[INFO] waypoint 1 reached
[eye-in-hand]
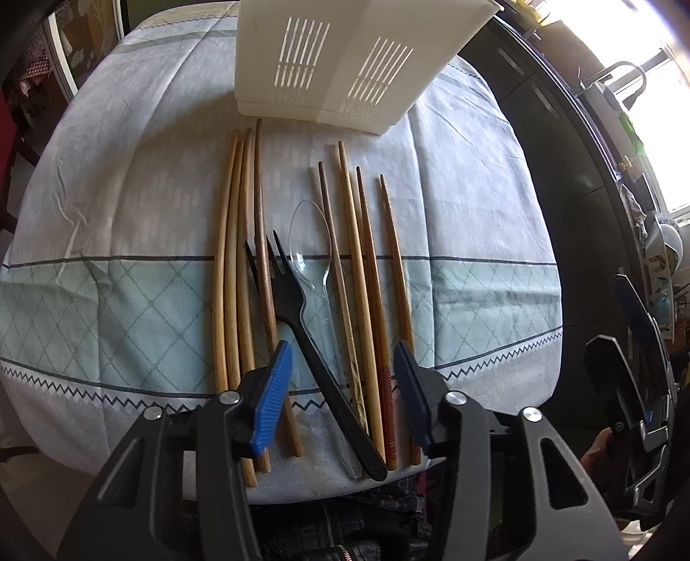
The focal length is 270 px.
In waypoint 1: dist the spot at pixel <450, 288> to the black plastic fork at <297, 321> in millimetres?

121 millimeters

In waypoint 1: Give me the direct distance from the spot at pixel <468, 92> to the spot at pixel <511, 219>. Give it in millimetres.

218 millimeters

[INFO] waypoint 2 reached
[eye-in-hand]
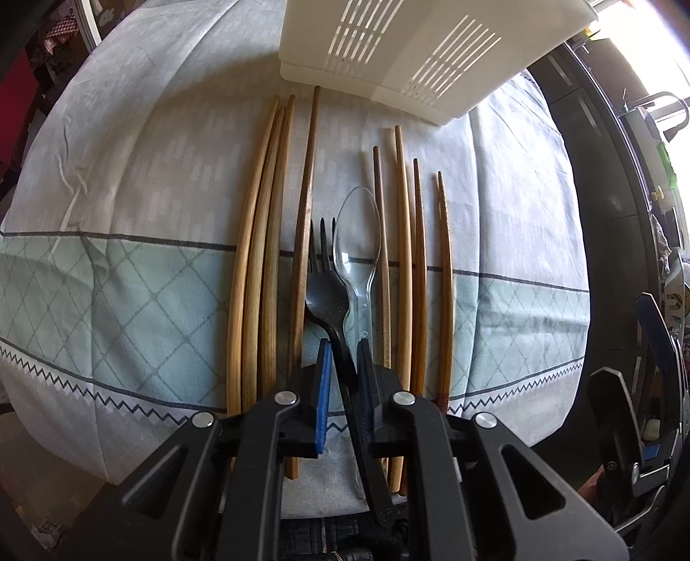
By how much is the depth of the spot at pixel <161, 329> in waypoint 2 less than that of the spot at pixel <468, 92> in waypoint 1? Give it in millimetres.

180 millimeters

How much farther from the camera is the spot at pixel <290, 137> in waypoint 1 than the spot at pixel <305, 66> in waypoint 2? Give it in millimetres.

57 millimeters

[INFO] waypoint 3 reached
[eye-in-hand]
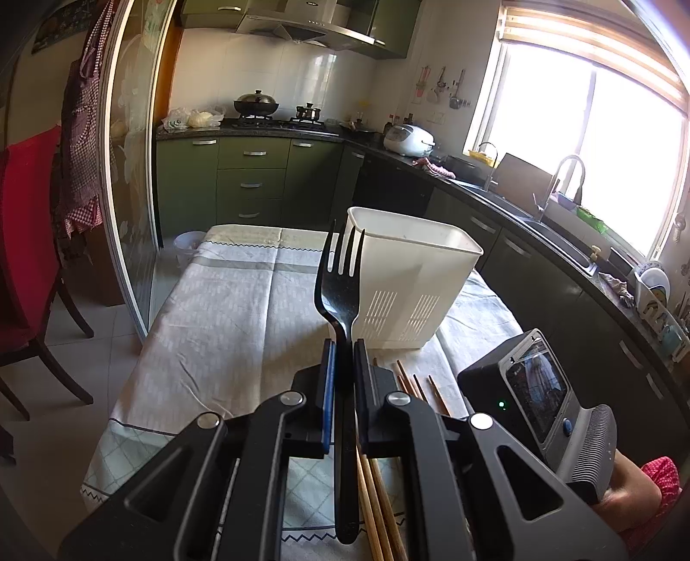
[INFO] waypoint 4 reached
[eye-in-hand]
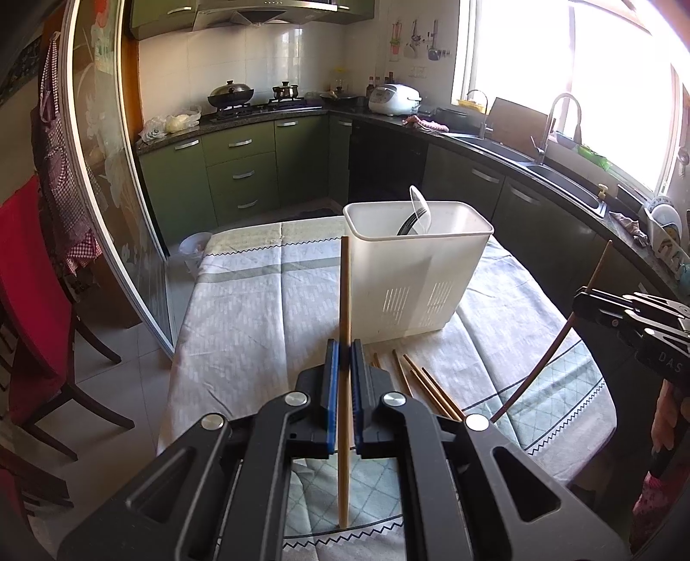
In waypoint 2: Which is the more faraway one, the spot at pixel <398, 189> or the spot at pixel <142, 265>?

the spot at pixel <398, 189>

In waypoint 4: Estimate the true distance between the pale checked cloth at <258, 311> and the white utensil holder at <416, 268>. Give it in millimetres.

220 millimeters

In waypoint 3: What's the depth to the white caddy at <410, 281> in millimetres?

260 millimeters

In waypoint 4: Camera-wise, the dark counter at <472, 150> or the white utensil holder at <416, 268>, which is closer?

the white utensil holder

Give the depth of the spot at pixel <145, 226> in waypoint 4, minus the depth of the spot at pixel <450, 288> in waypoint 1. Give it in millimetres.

955 millimeters

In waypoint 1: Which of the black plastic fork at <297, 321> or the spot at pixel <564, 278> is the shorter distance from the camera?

the black plastic fork at <297, 321>

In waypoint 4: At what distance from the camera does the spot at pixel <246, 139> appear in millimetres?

1393 millimeters

